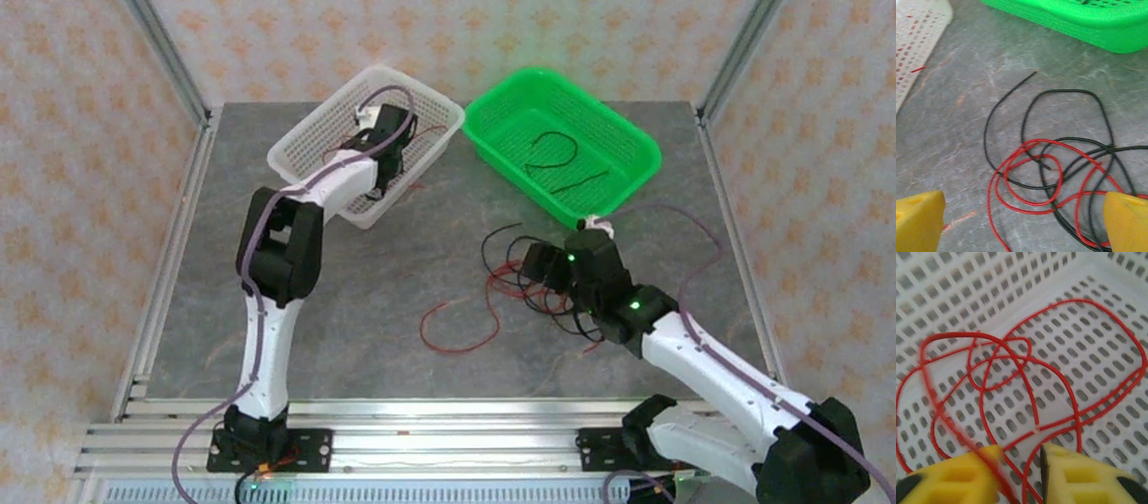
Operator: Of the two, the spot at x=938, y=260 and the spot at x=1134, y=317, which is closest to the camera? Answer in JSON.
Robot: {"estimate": "spot at x=938, y=260"}
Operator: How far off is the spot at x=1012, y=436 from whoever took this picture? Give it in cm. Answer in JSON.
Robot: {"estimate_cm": 15.4}
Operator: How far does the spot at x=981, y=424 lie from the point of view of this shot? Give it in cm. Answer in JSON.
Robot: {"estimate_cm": 16.2}
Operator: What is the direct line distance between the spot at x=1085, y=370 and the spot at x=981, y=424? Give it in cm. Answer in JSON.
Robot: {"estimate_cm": 9.3}
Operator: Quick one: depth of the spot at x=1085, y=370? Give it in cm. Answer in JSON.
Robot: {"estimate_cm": 16.5}
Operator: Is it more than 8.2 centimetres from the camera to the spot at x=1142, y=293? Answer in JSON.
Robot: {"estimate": true}
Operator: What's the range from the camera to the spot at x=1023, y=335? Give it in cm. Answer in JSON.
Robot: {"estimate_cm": 18.3}
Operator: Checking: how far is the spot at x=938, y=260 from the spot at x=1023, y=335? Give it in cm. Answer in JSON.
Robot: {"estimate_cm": 8.5}
